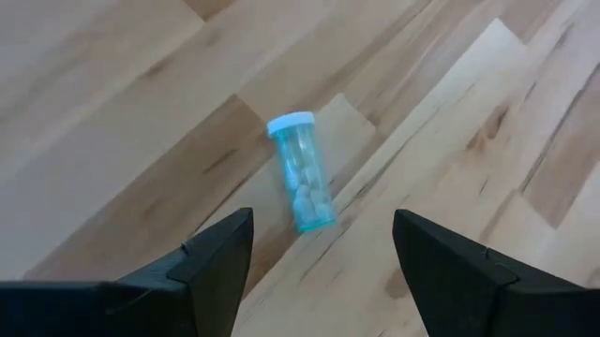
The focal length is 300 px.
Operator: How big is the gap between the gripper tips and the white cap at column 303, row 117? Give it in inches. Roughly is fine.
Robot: 3 inches.
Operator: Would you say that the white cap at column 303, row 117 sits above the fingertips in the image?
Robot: Yes.
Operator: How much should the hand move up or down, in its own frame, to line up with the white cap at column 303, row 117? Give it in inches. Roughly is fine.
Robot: 1 inch up.
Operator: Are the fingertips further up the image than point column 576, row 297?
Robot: Yes.
